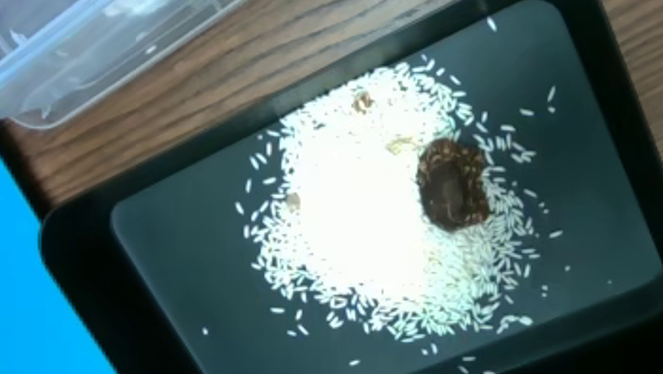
The distance from the camera to pixel <645, 272> comes out to 279 mm.
The distance separating pixel <401, 101> and pixel <74, 59> is roughly 143 mm.
The camera depth at pixel <127, 44> is 299 mm.
